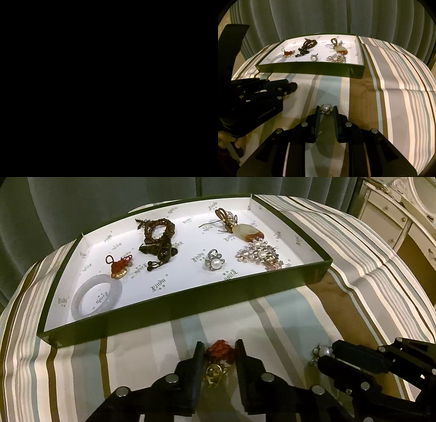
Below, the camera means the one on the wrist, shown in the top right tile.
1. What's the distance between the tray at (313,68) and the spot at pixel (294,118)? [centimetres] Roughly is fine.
My estimate is 10 centimetres.
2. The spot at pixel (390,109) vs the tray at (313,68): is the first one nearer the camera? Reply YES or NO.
YES.
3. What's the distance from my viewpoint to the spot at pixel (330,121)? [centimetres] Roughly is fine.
Maybe 12 centimetres.
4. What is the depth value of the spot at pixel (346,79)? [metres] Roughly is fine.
Roughly 0.16 metres from the viewpoint.
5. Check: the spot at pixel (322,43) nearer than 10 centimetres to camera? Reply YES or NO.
NO.
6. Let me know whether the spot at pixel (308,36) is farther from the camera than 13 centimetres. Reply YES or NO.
YES.
